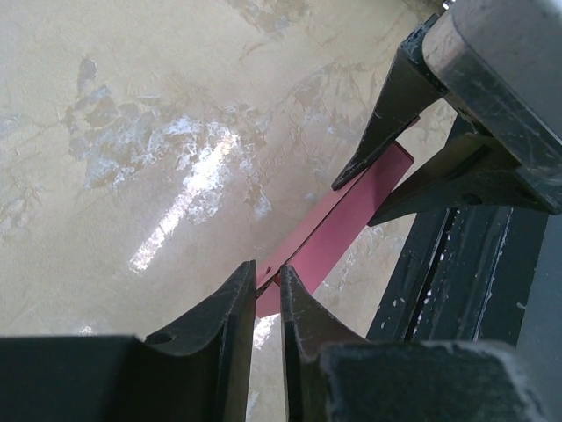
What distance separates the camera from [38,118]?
0.27 metres

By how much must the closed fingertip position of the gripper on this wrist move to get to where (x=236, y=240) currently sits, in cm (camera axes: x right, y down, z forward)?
(-3.5, -0.2, 14.6)

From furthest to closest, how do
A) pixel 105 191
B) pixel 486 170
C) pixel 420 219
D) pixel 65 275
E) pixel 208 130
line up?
pixel 420 219
pixel 208 130
pixel 105 191
pixel 65 275
pixel 486 170

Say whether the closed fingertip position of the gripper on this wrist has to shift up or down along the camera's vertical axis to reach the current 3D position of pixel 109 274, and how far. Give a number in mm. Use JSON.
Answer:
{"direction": "down", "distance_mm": 22}

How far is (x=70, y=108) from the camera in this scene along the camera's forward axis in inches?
10.94

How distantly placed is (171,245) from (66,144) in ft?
0.38

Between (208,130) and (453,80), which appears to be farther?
(208,130)

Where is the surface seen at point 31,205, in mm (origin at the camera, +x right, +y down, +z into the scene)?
(-192, -6, 254)

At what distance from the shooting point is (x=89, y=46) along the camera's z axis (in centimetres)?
29.4

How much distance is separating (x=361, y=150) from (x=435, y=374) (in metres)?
0.15

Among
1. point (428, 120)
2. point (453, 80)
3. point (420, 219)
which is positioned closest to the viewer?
point (453, 80)

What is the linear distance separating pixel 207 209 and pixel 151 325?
0.332 feet

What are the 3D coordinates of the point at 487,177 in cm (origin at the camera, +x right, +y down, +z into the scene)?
(7.7, -1.4, 13.0)

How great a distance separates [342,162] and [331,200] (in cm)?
15.2

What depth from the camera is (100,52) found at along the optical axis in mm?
296

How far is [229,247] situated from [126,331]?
10.0 centimetres

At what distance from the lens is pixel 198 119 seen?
1.014ft

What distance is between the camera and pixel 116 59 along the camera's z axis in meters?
0.30

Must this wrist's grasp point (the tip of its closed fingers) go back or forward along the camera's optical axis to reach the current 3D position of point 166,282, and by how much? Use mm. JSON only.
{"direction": "forward", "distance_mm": 122}

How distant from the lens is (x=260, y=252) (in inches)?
11.74

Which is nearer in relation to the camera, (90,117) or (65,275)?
(65,275)

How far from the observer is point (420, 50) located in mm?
106

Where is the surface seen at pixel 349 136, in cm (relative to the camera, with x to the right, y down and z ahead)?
(6.4, -8.0, 35.4)

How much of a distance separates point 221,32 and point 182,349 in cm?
34.5

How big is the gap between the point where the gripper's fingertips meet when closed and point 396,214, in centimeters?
8.5

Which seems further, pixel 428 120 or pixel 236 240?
pixel 428 120

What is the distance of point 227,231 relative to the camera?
29.4 cm
